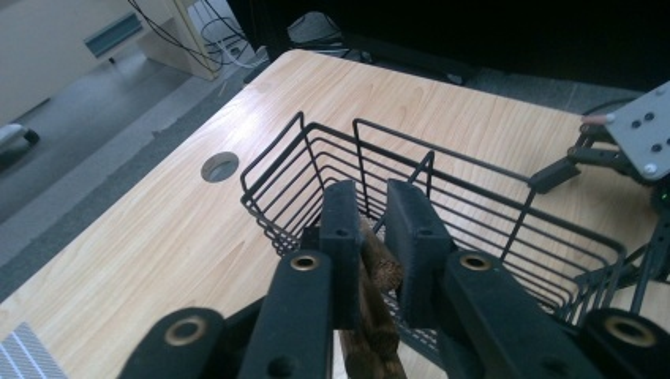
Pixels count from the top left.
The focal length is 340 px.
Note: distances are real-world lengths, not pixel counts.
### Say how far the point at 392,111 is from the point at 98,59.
129.8 centimeters

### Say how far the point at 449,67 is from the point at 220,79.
105.2 centimeters

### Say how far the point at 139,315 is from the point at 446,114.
39.6 centimeters

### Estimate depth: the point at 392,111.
43.7 centimeters

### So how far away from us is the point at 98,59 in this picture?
124.6 centimeters

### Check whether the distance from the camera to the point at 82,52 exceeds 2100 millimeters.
nope

